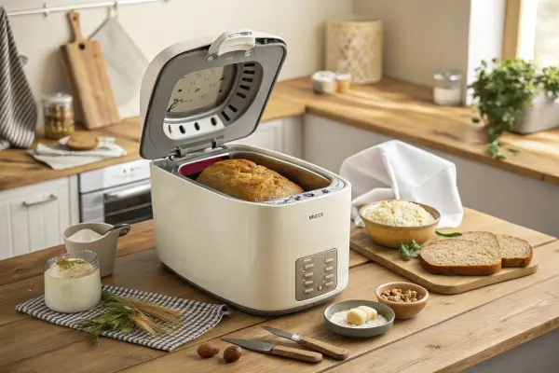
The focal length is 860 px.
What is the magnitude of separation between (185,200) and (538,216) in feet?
5.08

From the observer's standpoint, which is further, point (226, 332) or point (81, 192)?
point (81, 192)

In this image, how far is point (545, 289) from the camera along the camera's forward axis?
195 cm

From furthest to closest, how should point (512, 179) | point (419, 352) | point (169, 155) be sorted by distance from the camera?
1. point (512, 179)
2. point (169, 155)
3. point (419, 352)

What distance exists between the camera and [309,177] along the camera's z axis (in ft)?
6.47

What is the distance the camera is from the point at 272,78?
2.13 meters

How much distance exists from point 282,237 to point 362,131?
6.30ft

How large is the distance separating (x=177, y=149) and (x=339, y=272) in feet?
1.67

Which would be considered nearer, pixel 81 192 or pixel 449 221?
pixel 449 221

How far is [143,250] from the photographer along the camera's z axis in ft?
7.12

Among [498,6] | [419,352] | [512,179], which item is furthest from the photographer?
[498,6]

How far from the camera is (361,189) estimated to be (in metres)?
2.45

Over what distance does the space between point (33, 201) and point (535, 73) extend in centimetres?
196

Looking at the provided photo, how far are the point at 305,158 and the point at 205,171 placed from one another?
194 centimetres

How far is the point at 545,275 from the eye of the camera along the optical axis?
202 centimetres

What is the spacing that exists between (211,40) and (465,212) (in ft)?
3.02

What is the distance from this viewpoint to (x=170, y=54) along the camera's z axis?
1.84 metres

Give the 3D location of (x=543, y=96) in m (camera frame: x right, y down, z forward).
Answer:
(1.04, -0.35, 3.38)

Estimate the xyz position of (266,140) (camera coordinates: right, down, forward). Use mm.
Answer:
(-55, -202, 3766)

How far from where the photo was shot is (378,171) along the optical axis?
2418 millimetres

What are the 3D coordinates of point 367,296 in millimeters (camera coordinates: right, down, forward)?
(196, 243, 1913)

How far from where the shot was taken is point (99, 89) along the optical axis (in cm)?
358

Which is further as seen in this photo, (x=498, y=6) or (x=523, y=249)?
(x=498, y=6)
